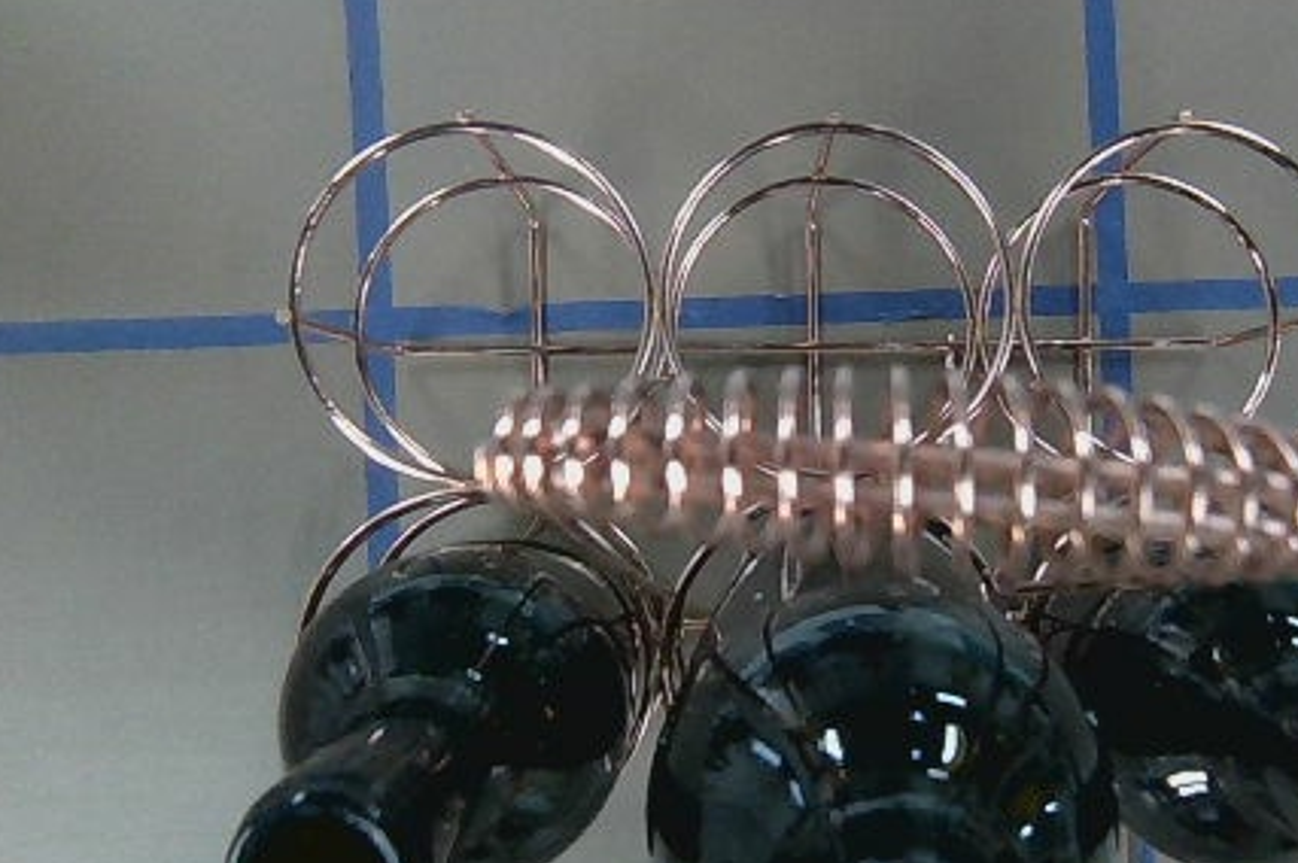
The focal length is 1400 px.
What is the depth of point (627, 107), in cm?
44.6
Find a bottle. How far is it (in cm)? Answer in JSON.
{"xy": [457, 691], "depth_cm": 25.9}
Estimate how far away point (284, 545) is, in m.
0.44
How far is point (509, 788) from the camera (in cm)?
27.1
